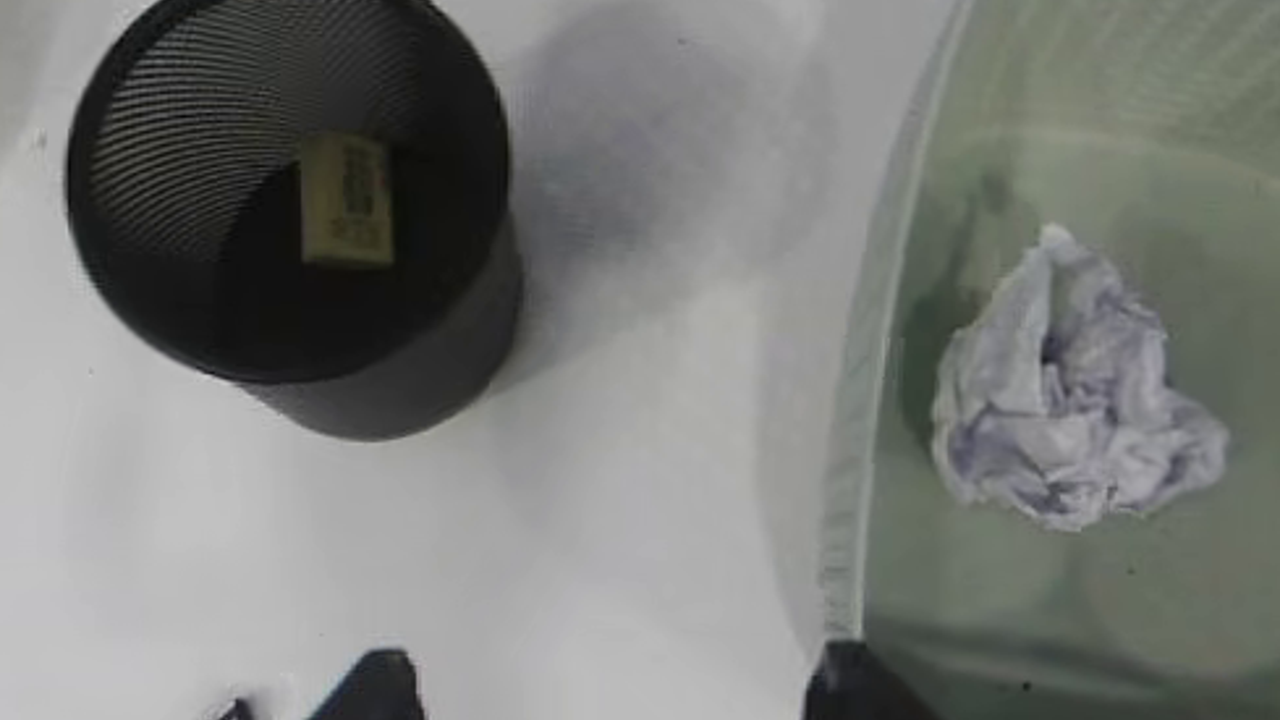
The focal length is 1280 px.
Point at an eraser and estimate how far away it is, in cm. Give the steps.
Position in the image: (346, 197)
Opposite edges: (341, 134), (348, 267)
Apparent size = √((348 − 341)² + (267 − 134)²) = 133 px
Physical size ≈ 3.4 cm
Depth = focal length × physical size / apparent size = 1280 × 3.4 / 133 = 32.7 cm
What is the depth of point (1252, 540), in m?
0.33
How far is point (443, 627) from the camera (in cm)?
33.1
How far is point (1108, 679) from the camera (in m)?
0.33
